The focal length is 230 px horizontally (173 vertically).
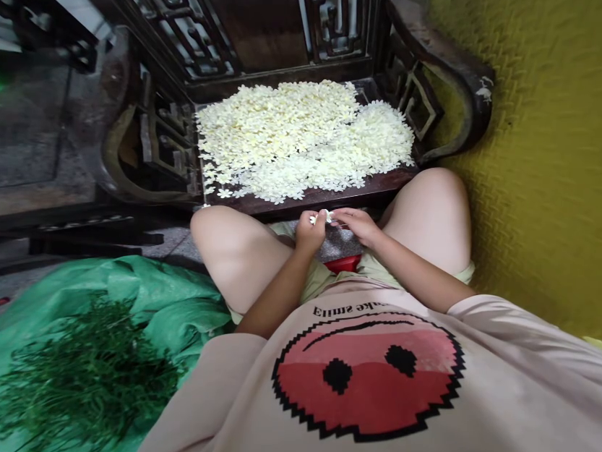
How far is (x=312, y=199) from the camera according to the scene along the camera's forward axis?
1.850 ft

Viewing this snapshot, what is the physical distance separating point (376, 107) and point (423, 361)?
2.238 feet

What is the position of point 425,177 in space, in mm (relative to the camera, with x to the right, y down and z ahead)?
(247, -127, 415)

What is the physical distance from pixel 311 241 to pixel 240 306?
0.18 meters

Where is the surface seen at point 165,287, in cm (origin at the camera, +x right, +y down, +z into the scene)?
(-27.6, 16.8, 53.2)

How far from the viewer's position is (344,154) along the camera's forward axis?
1.770 feet

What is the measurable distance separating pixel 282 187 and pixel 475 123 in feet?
1.33

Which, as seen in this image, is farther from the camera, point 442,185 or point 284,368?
point 442,185

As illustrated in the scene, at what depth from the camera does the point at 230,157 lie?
1.994ft

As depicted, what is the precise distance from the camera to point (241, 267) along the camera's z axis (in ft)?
1.32

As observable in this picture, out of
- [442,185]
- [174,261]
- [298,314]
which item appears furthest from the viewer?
[174,261]

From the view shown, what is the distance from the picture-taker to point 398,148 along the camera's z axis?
1.737 ft

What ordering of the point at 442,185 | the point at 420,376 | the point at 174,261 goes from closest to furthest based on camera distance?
1. the point at 420,376
2. the point at 442,185
3. the point at 174,261

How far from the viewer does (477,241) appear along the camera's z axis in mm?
430

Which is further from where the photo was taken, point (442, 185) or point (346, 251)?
point (346, 251)

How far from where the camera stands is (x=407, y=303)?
1.049 ft

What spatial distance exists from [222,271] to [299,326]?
18.7cm

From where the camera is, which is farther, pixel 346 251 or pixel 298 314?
pixel 346 251

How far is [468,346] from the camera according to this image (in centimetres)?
18.7

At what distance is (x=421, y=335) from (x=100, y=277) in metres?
0.64

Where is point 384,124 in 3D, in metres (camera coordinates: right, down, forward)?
(0.202, -0.326, 0.516)

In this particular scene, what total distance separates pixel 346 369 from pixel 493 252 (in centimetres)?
37.9

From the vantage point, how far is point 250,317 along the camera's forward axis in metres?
0.35
